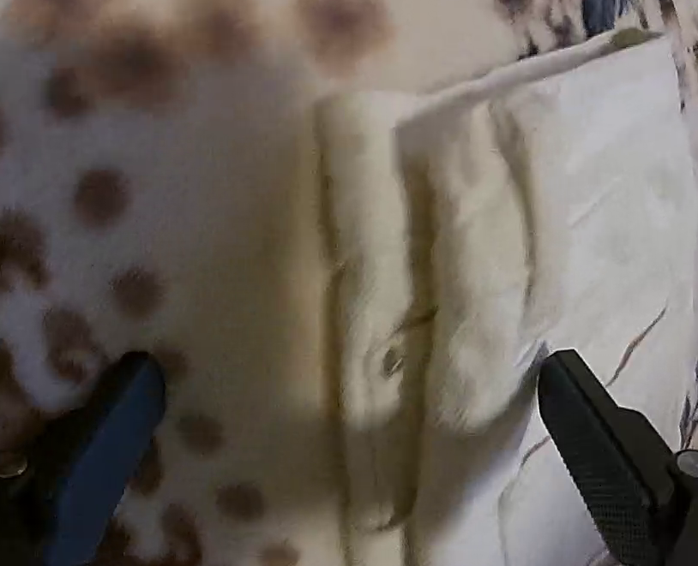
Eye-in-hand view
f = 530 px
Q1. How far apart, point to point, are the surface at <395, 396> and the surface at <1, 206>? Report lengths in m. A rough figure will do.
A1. That's roughly 0.09 metres.

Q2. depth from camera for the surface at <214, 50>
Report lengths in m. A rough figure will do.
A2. Roughly 0.09 metres.

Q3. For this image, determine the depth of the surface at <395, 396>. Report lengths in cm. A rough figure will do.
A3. 12 centimetres.

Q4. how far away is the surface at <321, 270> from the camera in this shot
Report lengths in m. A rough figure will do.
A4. The depth is 0.12 metres.

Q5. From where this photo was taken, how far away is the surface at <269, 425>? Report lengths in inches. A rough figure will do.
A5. It's about 5 inches away.

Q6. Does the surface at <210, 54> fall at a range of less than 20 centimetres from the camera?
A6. Yes

